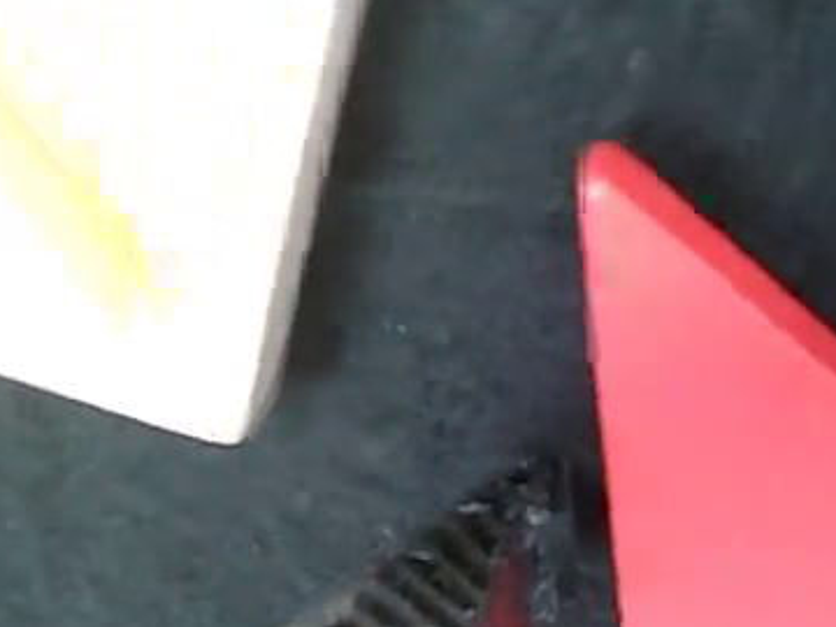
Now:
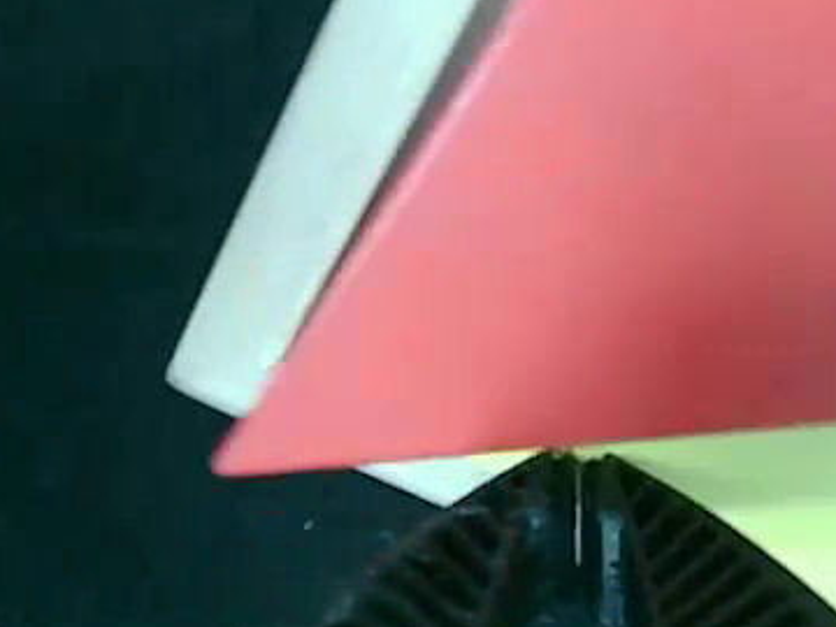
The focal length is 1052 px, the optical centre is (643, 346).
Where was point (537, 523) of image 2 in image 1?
on the gripper
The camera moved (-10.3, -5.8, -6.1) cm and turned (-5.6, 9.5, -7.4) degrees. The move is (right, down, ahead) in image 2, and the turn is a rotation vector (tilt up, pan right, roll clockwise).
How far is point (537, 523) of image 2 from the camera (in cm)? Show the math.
In image 1: it moves with the camera, so can't triangulate
Depth ≈ 11.6 cm
